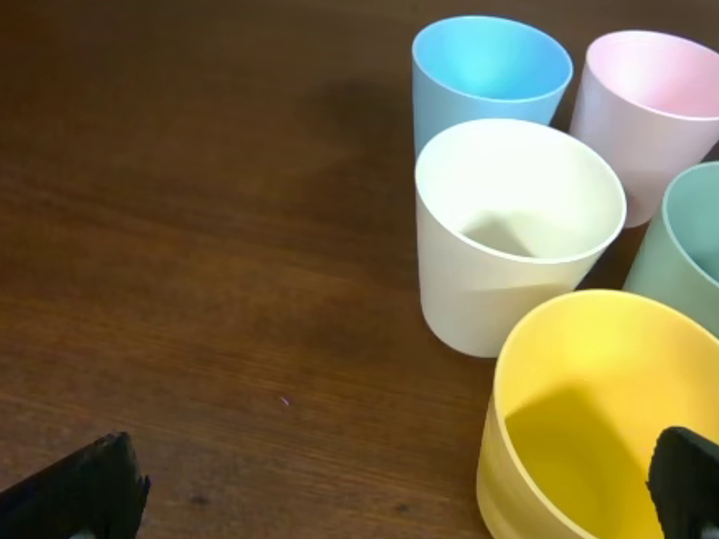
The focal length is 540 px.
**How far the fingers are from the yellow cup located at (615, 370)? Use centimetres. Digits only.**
11.6

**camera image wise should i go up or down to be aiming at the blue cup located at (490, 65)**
up

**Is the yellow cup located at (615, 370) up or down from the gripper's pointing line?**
down

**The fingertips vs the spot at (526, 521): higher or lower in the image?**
higher

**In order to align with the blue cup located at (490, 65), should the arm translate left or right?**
right

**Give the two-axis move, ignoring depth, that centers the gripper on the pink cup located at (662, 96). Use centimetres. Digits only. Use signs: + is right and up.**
[+14.0, +3.0]

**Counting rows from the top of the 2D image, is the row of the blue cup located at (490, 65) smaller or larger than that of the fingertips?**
smaller

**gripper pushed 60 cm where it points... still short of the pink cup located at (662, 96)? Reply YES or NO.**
NO

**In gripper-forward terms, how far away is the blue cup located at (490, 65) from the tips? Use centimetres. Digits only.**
23.4

